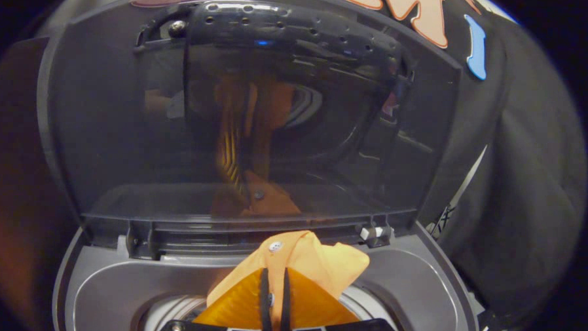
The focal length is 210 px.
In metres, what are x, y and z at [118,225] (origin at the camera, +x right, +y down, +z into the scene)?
(-0.146, 0.053, 0.129)

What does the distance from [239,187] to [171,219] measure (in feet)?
0.21

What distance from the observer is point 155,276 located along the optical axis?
0.412ft

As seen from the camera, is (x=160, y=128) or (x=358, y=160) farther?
(x=358, y=160)

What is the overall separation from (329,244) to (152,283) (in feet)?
0.54

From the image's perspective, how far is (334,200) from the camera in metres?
0.18

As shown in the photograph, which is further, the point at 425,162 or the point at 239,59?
the point at 425,162

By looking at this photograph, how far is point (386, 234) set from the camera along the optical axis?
0.617ft

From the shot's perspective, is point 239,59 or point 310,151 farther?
point 310,151

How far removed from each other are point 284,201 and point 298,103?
85 mm

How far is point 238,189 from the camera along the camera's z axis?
154mm

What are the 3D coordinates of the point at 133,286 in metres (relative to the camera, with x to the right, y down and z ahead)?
(-0.137, 0.114, 0.115)

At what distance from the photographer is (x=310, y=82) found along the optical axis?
13.3 centimetres

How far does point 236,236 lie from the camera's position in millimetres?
158

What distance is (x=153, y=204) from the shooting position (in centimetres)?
14.0

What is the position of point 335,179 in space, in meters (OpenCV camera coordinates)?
(0.033, 0.012, 0.169)

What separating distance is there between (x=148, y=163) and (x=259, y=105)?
91 mm

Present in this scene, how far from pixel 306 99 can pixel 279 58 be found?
1.46 inches

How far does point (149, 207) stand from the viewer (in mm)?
140

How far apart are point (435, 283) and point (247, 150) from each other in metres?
0.23

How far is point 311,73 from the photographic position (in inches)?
5.11
